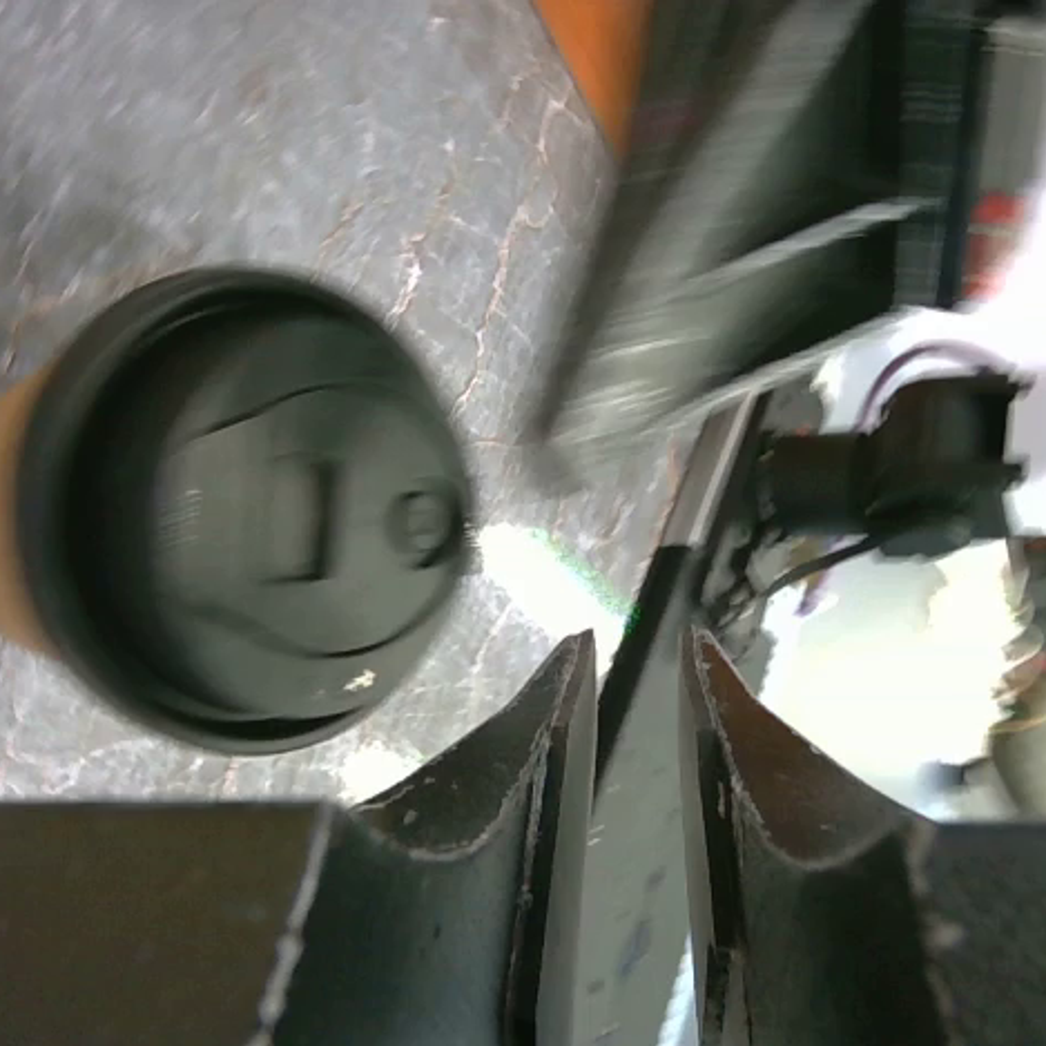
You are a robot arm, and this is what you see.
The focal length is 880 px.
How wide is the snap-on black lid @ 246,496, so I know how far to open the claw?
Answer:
3.2 in
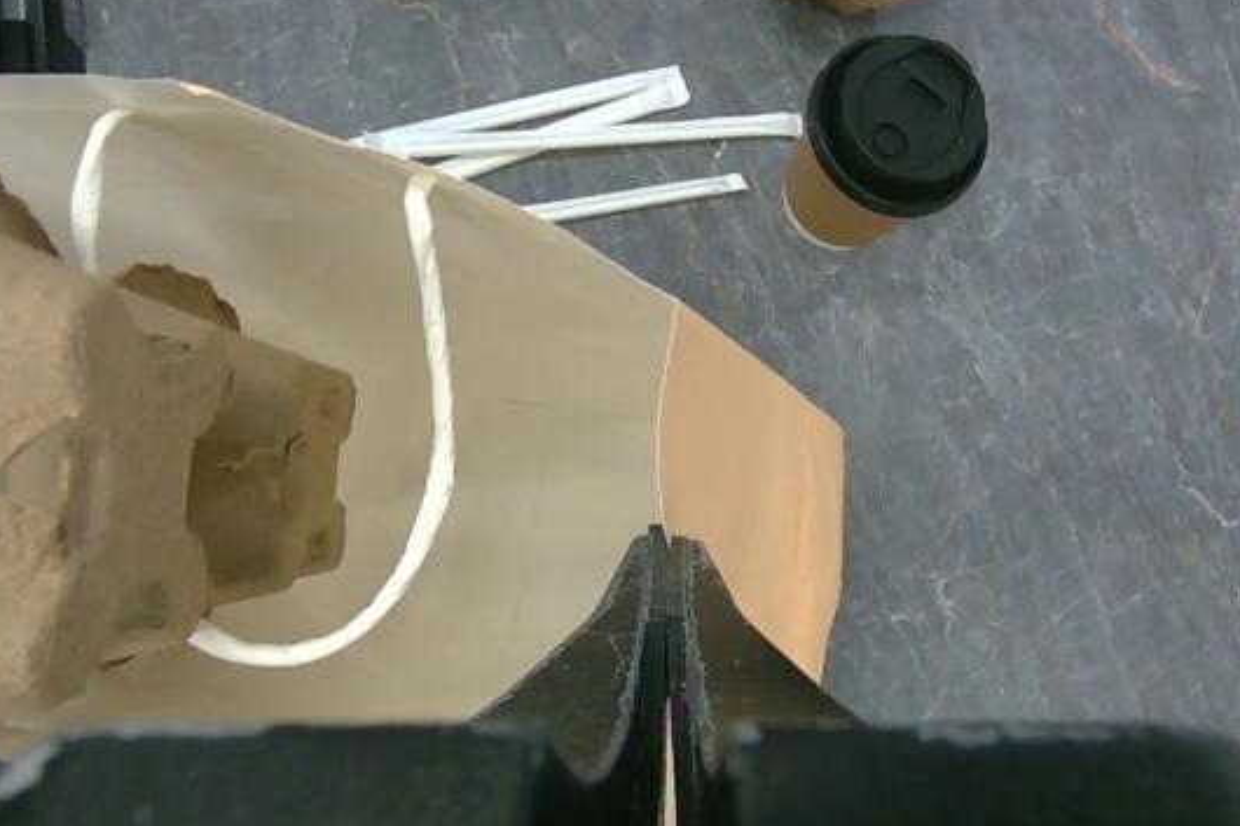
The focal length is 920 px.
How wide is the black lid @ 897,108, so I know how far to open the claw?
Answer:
3.3 in
